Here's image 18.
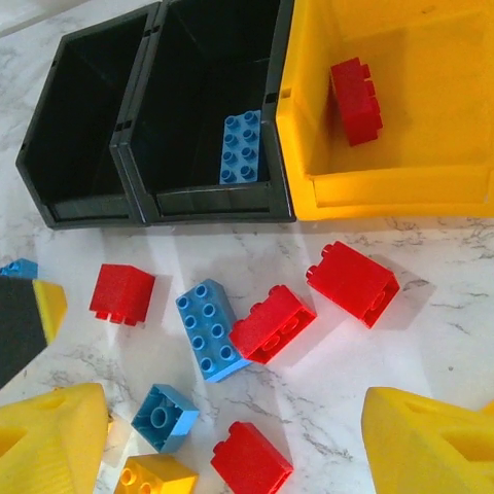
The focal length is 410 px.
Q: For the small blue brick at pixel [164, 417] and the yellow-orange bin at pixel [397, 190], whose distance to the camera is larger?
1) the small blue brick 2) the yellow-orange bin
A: 1
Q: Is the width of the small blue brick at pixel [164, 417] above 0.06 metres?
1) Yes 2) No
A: 2
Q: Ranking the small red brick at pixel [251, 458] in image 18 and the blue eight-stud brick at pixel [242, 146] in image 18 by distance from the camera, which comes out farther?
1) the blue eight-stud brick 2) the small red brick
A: 1
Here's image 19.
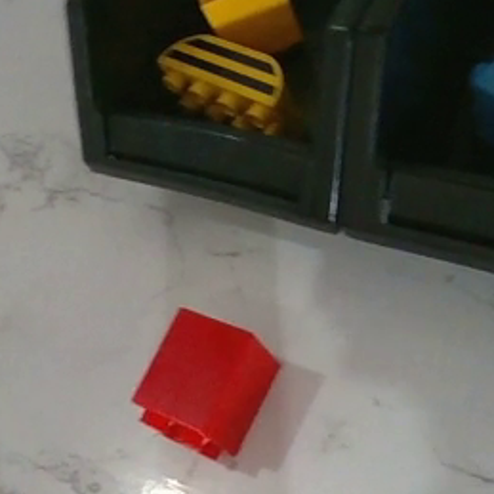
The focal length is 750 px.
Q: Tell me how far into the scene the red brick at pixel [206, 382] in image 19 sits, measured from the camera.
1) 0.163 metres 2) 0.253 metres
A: 2
